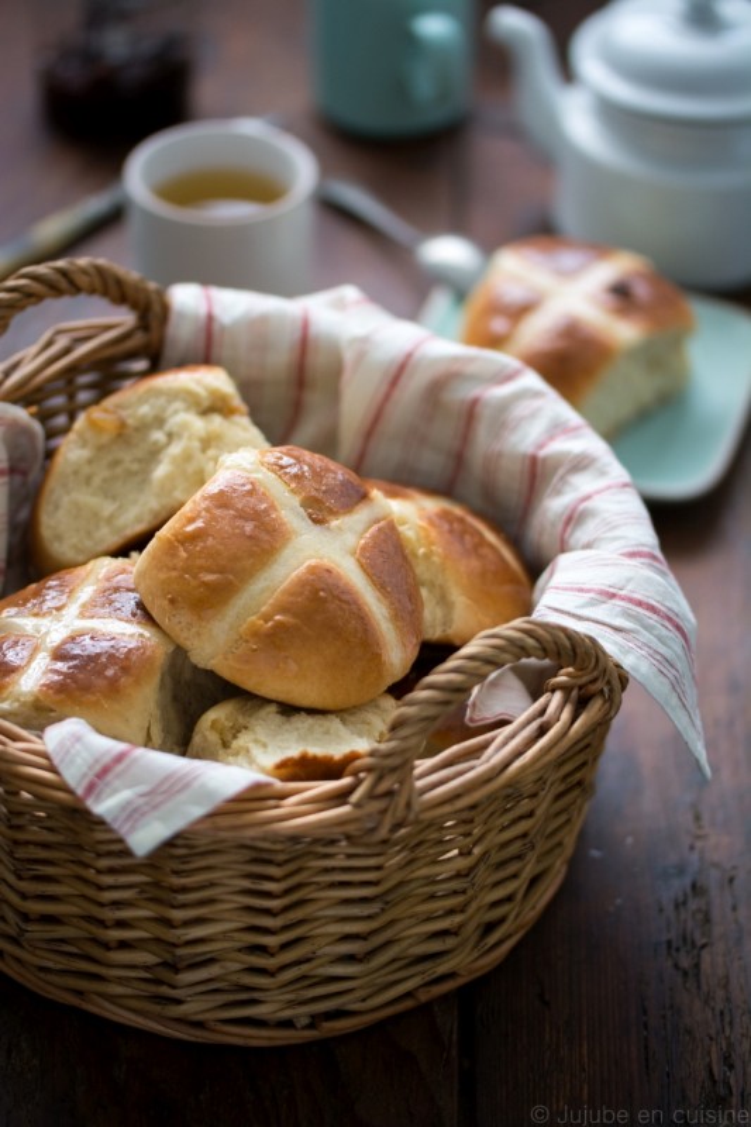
the basket handle at (x=457, y=686) vs the striped tea towel closest ... the basket handle
width across the white ceramic cup ... 8 centimetres
spatial distance the white ceramic cup at (x=228, y=228) to the striped tea towel at (x=436, y=448) ... 15 centimetres
